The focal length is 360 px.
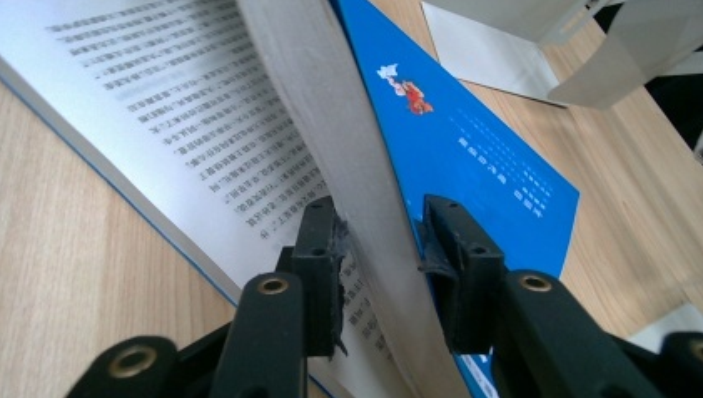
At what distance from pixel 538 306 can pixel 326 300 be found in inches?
1.56

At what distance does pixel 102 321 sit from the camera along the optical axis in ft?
0.378

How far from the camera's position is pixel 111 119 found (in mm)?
147

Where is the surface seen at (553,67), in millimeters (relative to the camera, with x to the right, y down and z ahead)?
(191, -124, 342)

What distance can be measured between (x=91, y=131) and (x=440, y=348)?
15.0 centimetres

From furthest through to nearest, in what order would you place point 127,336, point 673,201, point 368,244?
point 673,201
point 127,336
point 368,244

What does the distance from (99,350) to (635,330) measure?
26.8 cm

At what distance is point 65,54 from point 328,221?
14.8 centimetres

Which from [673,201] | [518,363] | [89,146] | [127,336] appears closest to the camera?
[518,363]

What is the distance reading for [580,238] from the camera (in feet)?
0.769

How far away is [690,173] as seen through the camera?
355mm

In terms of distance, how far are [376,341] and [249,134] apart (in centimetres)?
10.9

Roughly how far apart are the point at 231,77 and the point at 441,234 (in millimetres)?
141

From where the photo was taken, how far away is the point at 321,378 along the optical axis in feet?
0.434

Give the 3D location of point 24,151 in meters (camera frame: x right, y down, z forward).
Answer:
(-0.118, -0.017, 0.129)

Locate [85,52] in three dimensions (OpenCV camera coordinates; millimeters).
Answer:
(-116, -64, 157)

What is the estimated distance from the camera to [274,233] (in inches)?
6.01

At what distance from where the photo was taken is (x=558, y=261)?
20.1cm

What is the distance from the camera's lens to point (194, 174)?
150mm

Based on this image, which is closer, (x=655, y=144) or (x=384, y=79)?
(x=384, y=79)

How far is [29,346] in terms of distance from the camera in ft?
0.346

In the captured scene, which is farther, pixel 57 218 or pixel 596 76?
pixel 596 76

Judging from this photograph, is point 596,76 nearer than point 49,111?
No
